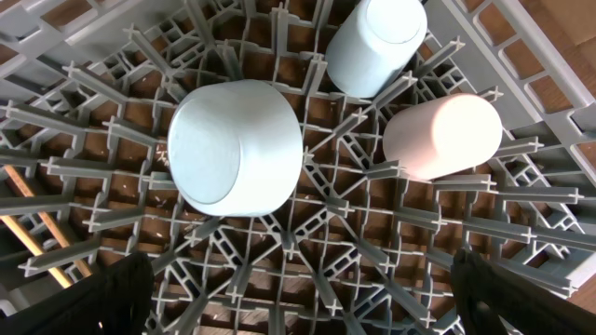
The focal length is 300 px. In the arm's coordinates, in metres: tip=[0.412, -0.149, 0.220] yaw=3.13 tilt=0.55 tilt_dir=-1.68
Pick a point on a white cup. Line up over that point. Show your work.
White cup: at (235, 136)
Going straight down, the gripper lands at: (282, 224)
Gap right in the image ≈ -0.035 m
Gap up in the image ≈ 0.068 m
Image right, in the arm's axes = (cos(yaw), sin(yaw)) = (cos(3.13), sin(3.13)) = (-1.000, 0.012)
Image up, in the arm's axes = (-sin(yaw), cos(yaw)) = (-0.012, -1.000)
Move = gap right × image right + gap up × image up = -0.035 × (-1.000, 0.012) + 0.068 × (-0.012, -1.000) = (0.034, -0.068) m
New position = tip + move = (0.412, -0.149) + (0.034, -0.068) = (0.446, -0.217) m
Distance to move = √(0.034² + (-0.068)²) = 0.076 m
Already lined up (within 0.02 m)? 0.076 ≥ 0.02, so no
